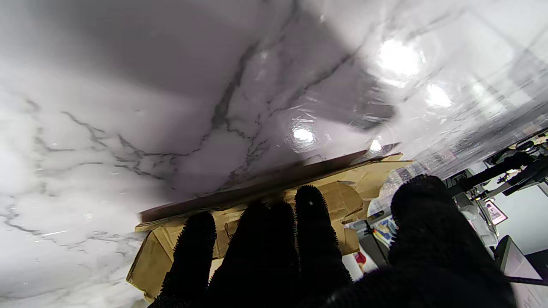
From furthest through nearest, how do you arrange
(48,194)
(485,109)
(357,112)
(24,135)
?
(485,109)
(357,112)
(48,194)
(24,135)

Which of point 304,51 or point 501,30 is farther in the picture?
point 501,30

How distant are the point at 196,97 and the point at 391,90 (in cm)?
8.6

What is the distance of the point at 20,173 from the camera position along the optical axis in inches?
2.56

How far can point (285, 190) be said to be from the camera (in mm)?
142

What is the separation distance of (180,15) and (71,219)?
0.098 meters

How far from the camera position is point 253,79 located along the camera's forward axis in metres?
0.068

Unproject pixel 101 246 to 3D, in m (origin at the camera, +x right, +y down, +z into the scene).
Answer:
(-0.096, 0.052, 0.134)

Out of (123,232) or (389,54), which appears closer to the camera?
(389,54)

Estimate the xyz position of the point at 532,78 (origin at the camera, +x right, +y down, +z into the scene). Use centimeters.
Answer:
(20.3, -6.0, 17.5)

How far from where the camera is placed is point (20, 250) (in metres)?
0.103

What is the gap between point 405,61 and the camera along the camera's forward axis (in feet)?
0.296

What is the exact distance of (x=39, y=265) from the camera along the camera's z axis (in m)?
0.124

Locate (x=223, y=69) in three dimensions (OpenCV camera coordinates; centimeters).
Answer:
(-1.2, -2.3, 6.1)

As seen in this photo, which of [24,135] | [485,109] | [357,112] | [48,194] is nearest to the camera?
[24,135]

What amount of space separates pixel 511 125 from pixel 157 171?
1.547 ft

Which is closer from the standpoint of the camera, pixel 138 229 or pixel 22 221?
pixel 22 221

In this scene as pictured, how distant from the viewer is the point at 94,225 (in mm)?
109

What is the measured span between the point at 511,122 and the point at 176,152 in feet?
1.424

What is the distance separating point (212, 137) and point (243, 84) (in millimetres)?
26

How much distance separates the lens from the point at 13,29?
0.038 metres

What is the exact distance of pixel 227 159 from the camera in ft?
0.335

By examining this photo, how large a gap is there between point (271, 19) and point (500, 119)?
33.2 centimetres
